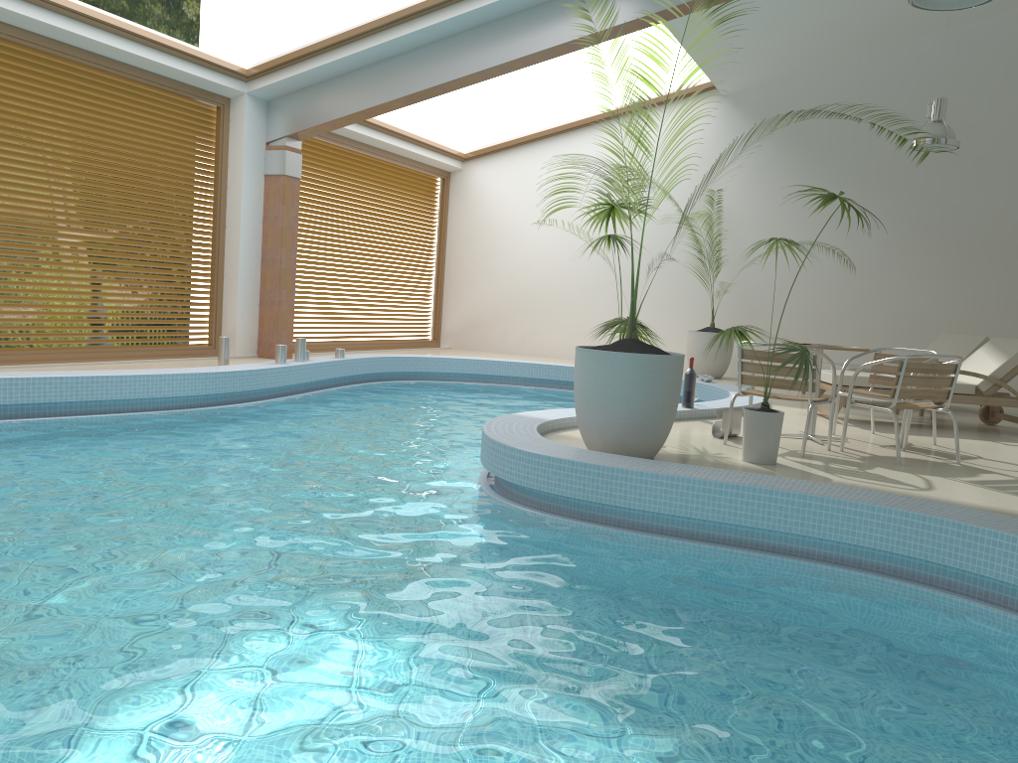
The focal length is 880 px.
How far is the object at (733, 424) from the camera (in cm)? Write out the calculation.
Edge pixels: (722, 409), (722, 438)
True size ≈ 21.1 cm
Size in the image = 438 - 409 = 29 px
Depth = focal length × true size / size in the image = 880 × 21.1 / 29 = 640.3 cm
